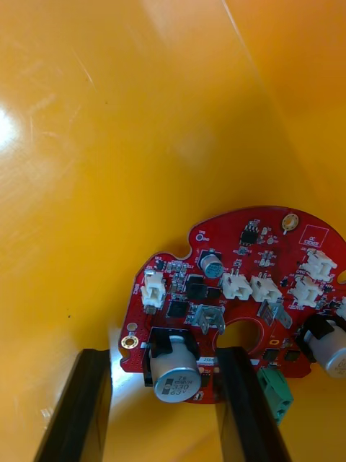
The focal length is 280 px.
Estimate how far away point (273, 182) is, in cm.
10.6
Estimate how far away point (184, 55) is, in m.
0.09
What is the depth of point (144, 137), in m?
0.09
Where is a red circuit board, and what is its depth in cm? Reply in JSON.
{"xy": [287, 254], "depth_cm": 9.8}
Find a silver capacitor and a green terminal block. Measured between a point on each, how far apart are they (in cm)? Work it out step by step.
Silver capacitor: pixel (176, 376), depth ≈ 8.9 cm
Green terminal block: pixel (277, 393), depth ≈ 10.5 cm
Difference in the image plane ≈ 4.1 cm
Depth difference = 10.5 - 8.9 = 1.6 cm
Straight-line distance = √(difference in the image plane² + depth difference²) = √(4.1² + 1.6²) = 4.4 cm
